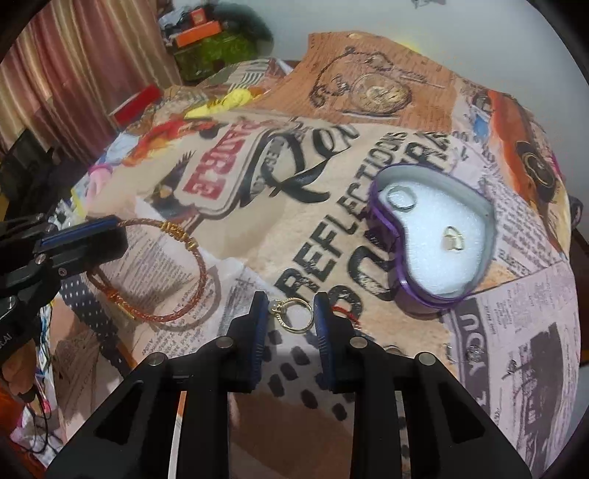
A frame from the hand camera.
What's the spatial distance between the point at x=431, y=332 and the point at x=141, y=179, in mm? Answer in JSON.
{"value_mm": 315}
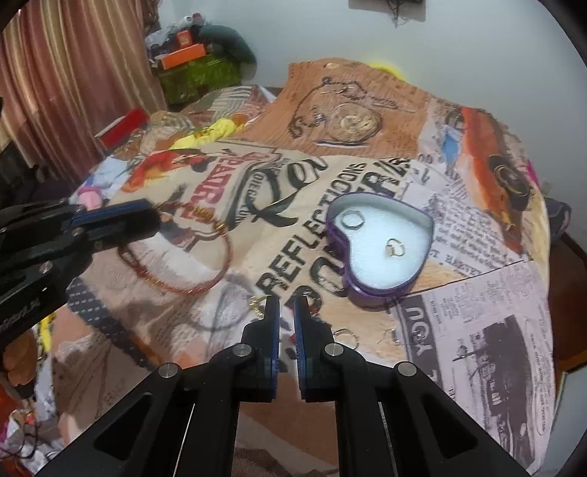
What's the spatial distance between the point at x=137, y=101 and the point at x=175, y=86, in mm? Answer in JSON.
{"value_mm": 337}
